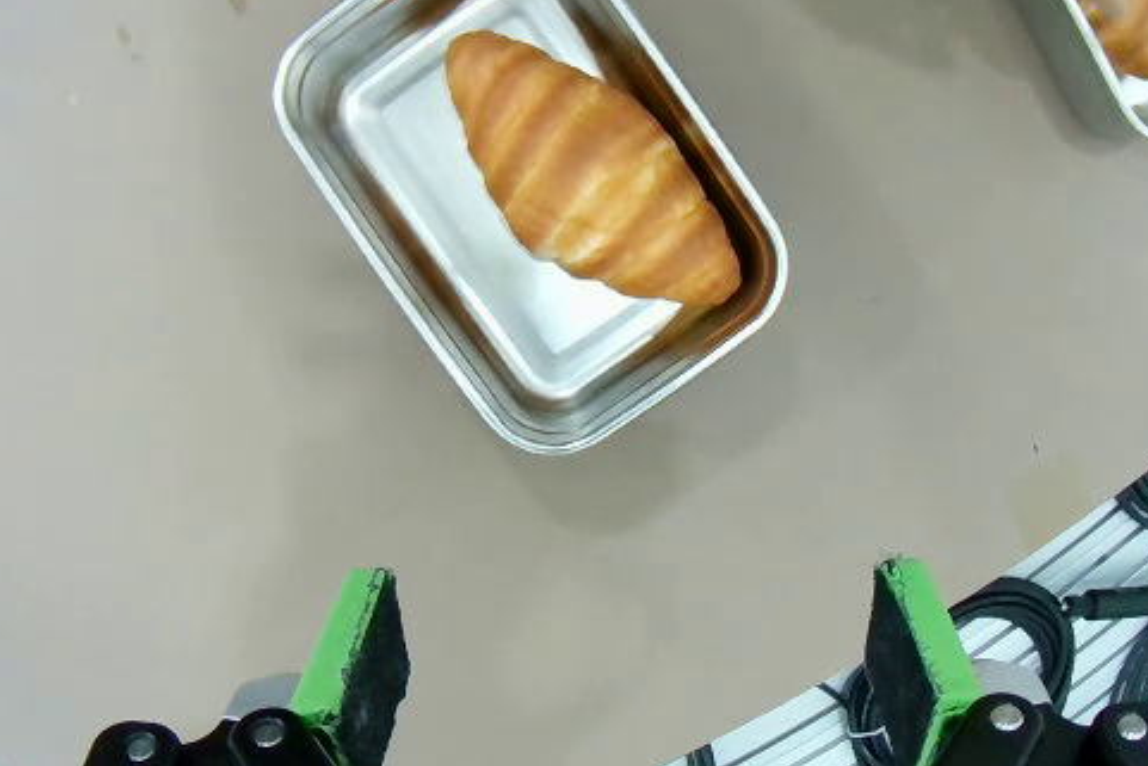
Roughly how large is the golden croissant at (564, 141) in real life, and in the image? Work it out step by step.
Actual size ≈ 12.2 cm
Edge pixels: (497, 35), (663, 297)
Apparent size = √((663 − 497)² + (297 − 35)²) = 310 px
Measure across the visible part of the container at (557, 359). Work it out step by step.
Actual size ≈ 13.2 cm
Edge pixels: (385, 281), (677, 78)
Apparent size = √((677 − 385)² + (281 − 78)²) = 356 px
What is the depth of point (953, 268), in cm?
37.0
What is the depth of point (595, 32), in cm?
33.7
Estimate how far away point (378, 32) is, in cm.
32.5
